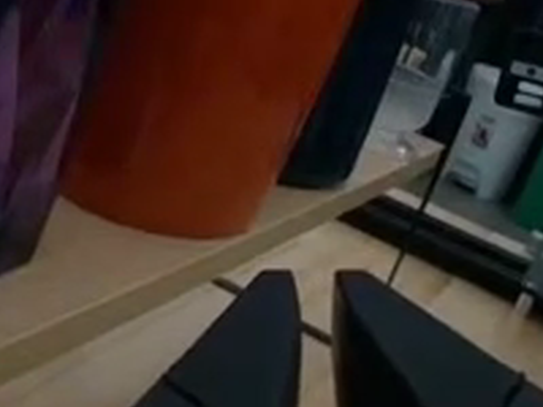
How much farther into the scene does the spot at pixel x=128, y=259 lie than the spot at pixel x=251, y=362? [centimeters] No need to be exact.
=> 16 cm.
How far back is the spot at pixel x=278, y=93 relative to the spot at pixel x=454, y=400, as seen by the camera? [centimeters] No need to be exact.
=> 18 cm.
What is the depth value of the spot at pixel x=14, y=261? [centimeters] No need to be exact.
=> 21 cm.
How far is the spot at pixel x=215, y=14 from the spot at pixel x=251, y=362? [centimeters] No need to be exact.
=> 17 cm.
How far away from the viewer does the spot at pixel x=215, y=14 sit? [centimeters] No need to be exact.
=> 23 cm.
